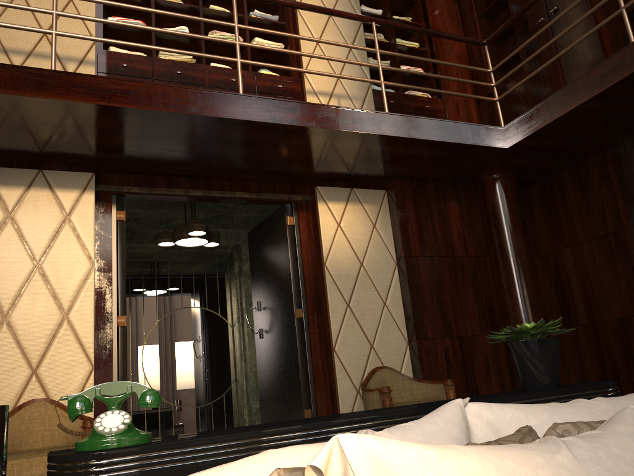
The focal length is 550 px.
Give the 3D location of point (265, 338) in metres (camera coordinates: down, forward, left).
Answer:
(0.78, 4.27, 0.40)

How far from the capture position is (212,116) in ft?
9.79

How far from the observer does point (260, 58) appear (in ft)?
14.6

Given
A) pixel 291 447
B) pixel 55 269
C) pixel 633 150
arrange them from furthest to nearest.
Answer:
pixel 633 150
pixel 55 269
pixel 291 447

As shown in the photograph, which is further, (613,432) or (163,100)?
(163,100)

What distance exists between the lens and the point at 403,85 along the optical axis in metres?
3.67

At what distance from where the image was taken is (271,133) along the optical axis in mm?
3249

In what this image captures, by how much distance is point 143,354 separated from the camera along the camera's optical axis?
5.02 m

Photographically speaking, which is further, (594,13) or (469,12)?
(469,12)

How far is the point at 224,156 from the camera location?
11.5 ft

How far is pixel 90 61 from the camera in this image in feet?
11.7

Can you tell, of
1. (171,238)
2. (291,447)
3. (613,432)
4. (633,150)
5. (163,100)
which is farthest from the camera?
(171,238)

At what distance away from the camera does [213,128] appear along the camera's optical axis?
311 centimetres

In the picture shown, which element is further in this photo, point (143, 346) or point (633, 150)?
point (143, 346)

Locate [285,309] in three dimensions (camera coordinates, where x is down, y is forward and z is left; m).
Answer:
(0.52, 3.97, 0.23)

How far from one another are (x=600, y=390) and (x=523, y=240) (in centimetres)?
259

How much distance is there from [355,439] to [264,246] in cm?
376

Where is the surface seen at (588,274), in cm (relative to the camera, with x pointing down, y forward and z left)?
(27, 416, -206)

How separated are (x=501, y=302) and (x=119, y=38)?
3.40m

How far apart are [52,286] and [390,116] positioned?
7.41ft

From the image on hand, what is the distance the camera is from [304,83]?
4.24 meters

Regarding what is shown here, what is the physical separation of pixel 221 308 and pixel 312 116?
2.75m

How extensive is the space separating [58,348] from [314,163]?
1934mm
